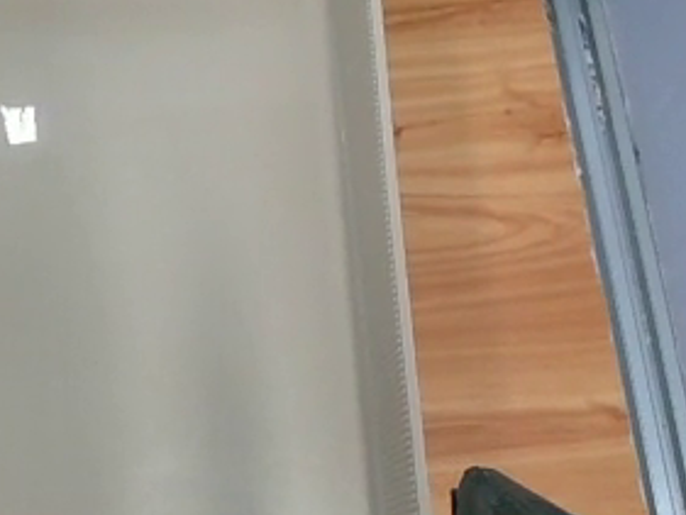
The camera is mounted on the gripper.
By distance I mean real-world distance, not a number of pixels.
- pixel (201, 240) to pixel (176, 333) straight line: 3.3 cm.
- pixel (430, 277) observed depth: 54.1 cm.
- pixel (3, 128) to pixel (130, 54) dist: 5.1 cm.
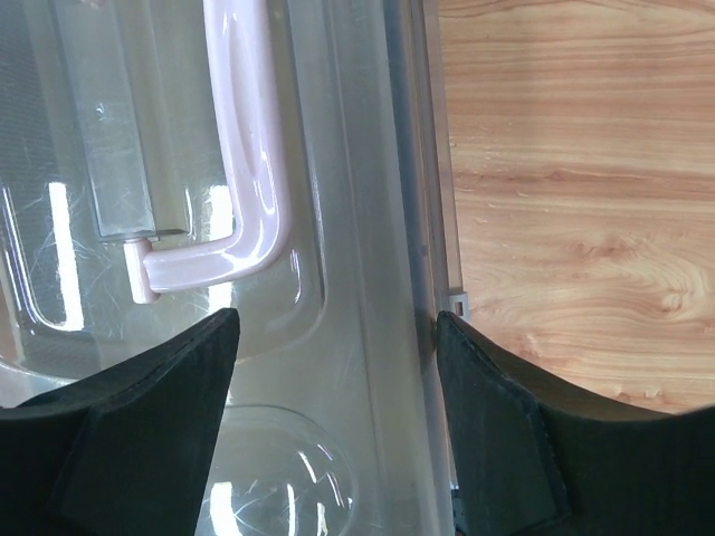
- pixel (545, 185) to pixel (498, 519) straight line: 29.3 cm.
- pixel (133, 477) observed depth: 7.7 cm.
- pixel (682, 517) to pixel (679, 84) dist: 36.7 cm.
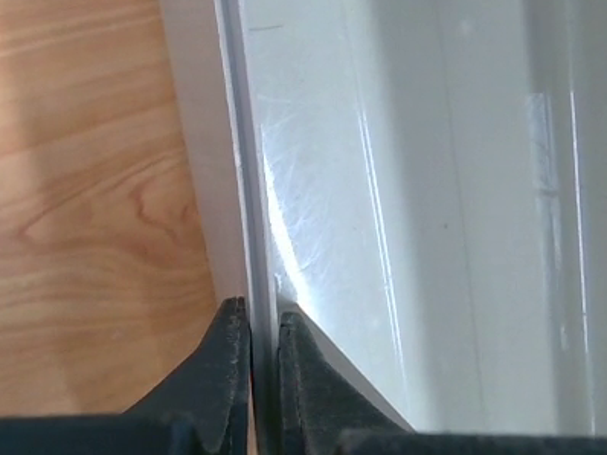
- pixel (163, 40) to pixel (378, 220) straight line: 10.7 cm.
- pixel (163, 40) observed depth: 20.4 cm.
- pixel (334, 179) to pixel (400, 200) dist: 3.1 cm.
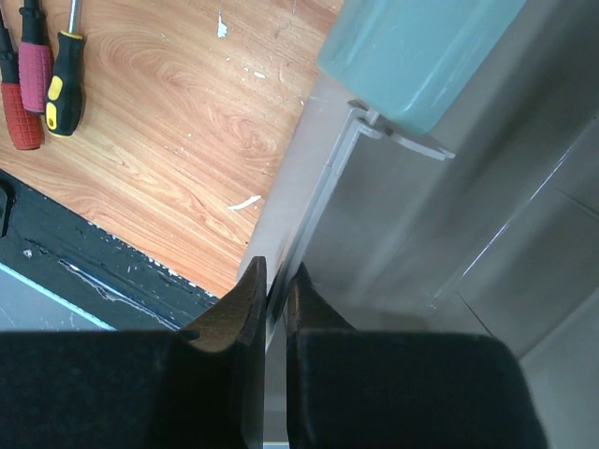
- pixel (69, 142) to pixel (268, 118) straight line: 19.4 cm.
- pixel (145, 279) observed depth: 38.3 cm.
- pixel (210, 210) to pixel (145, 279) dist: 11.8 cm.
